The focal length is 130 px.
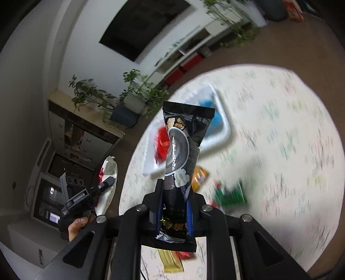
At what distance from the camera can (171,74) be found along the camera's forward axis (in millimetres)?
1822

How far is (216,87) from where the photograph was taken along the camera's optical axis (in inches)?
13.07

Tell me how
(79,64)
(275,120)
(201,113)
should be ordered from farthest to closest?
(79,64), (275,120), (201,113)

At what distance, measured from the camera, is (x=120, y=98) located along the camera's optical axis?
211.6 cm

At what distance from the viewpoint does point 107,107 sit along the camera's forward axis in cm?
236.2

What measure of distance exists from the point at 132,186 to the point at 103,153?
12.408 feet

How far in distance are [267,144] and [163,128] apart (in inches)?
10.39

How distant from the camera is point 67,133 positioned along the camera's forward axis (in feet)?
9.73

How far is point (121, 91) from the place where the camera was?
219.5 centimetres

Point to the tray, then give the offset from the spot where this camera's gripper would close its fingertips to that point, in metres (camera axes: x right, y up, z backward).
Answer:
(223, 120), offset (0.093, 0.089, -0.098)

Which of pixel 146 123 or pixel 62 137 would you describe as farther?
pixel 62 137

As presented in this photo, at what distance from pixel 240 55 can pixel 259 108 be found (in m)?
1.31

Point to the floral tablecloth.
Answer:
[291,150]

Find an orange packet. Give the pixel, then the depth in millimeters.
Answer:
(199,176), 251 millimeters

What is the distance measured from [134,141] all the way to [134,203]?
1.96m

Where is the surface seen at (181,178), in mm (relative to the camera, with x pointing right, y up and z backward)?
(6, -22, -97)

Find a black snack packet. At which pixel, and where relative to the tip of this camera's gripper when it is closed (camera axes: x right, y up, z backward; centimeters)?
(180,146), offset (0.5, 3.9, 2.4)

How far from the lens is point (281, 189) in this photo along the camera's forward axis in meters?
0.13

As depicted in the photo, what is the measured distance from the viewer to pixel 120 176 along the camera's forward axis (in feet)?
7.03

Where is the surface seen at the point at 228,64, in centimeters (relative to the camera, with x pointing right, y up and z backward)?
(58.0, 88.7, -108.9)

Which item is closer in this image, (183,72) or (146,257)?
(146,257)
